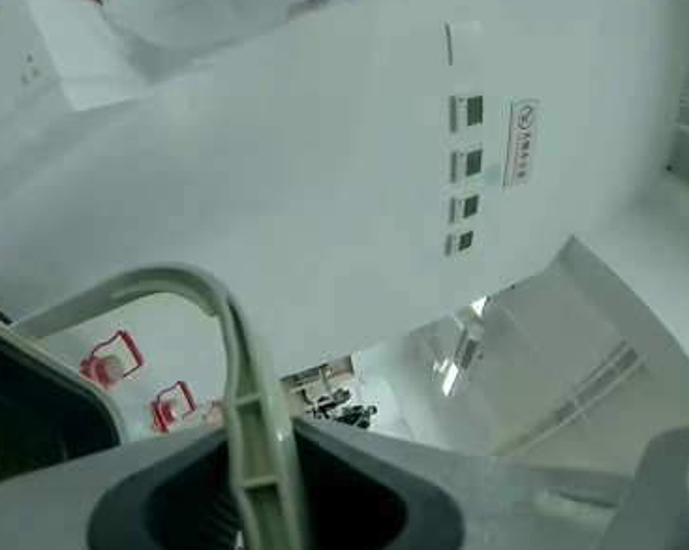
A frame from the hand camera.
[request] Please determine how far apart point (145, 351) and point (128, 244) are. [millimeters]
[reply] Straight-line distance, point (145, 351) to point (128, 244): 389mm.
[request] Is point (507, 391) at a shallower depth than point (128, 244)?
[reply] nope
[request] Given 2000mm, is point (282, 344) nearer the camera than that?
[reply] yep
[request] Is it point (406, 130) or point (457, 381) that's closer to the camera?
[reply] Depth-wise, of point (406, 130) and point (457, 381), the nearer is point (406, 130).
[request] What depth does the camera see point (145, 351) at, in millimeters?
[reply] From where the picture was taken, point (145, 351) is about 684mm away.
